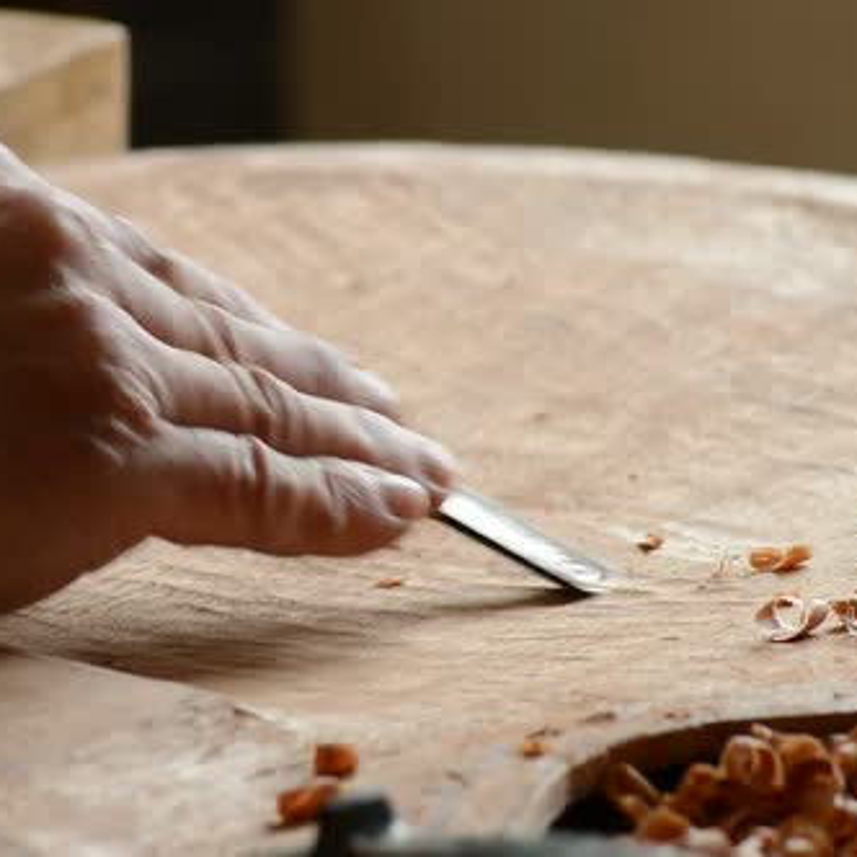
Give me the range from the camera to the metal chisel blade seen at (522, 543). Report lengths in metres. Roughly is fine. approximately 0.64 metres
